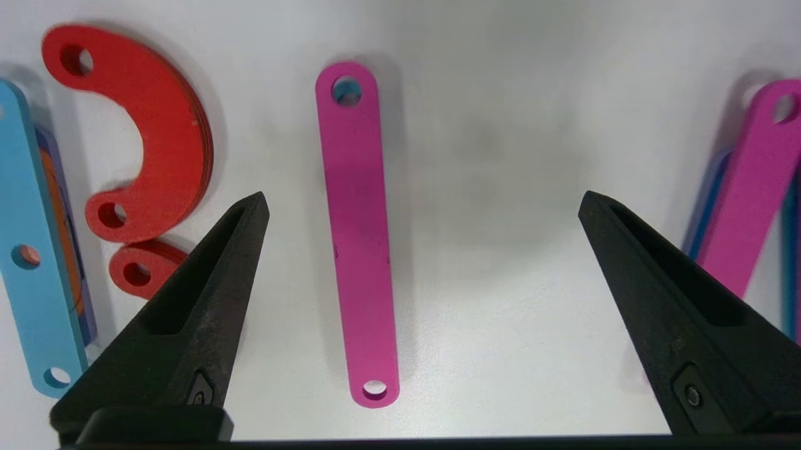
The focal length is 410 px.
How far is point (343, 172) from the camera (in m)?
0.135
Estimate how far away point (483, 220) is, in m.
0.151
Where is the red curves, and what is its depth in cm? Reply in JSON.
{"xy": [159, 144], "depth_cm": 13.3}
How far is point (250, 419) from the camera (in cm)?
17.5
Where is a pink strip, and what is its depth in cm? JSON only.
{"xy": [360, 232], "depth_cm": 14.2}
